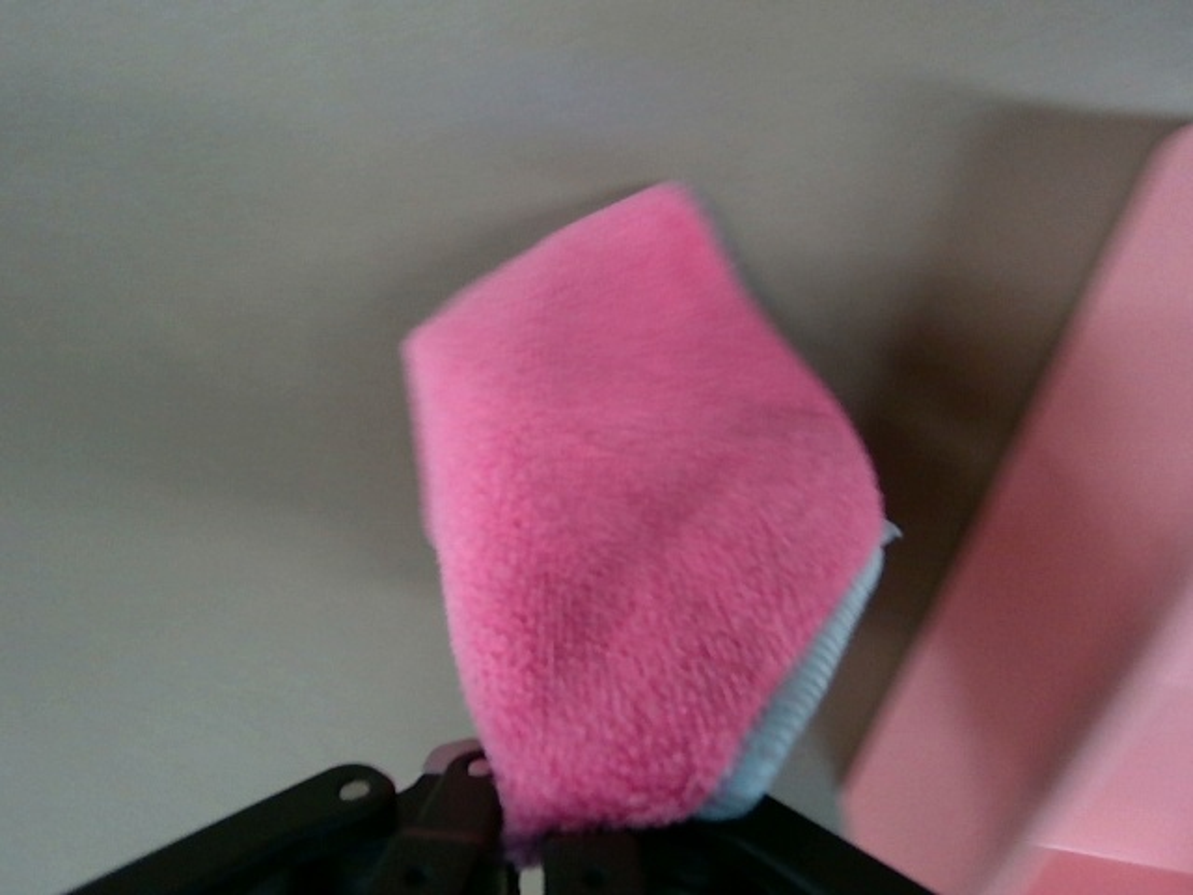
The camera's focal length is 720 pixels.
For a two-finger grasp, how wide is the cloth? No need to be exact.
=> 9cm
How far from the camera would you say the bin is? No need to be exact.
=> 20cm
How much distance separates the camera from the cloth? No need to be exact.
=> 14cm
